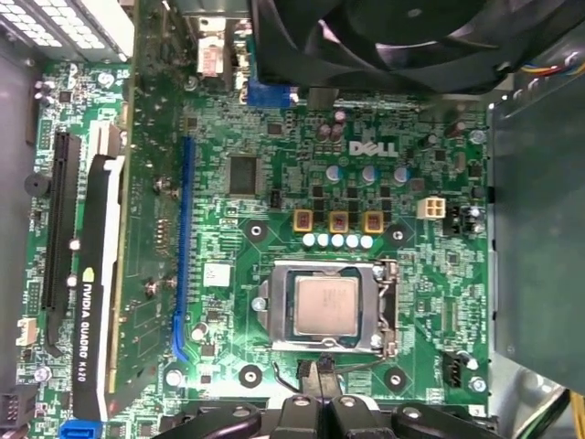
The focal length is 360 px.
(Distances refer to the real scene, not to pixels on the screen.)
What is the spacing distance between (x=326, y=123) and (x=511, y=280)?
0.421 feet

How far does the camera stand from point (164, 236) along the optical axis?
15.4cm

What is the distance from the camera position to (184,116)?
19.4cm

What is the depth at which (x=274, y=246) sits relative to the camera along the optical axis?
7.52 inches

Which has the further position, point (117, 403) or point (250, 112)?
point (250, 112)

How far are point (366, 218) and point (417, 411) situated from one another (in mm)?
100

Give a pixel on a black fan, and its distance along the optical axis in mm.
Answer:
(411,41), 113 mm

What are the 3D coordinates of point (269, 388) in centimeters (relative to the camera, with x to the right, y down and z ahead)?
(-1.2, 8.5, 18.6)

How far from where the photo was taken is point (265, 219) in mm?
192

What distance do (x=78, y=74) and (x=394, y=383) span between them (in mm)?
236

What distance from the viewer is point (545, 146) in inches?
6.51

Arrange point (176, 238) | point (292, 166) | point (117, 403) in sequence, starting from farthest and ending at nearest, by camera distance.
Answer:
1. point (292, 166)
2. point (176, 238)
3. point (117, 403)

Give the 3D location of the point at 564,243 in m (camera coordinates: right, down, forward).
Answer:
(0.116, 0.008, 0.153)

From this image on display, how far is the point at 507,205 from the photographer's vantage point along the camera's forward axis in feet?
0.630

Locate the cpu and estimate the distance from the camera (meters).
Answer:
[326,306], 0.184 meters

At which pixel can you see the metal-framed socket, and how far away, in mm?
(384, 306), 188 mm

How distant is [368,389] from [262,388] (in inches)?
2.17

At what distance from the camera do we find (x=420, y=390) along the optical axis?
0.188 metres

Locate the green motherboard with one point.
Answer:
[275,165]

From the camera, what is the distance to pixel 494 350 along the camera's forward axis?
0.200 metres

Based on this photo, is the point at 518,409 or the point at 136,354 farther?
the point at 518,409
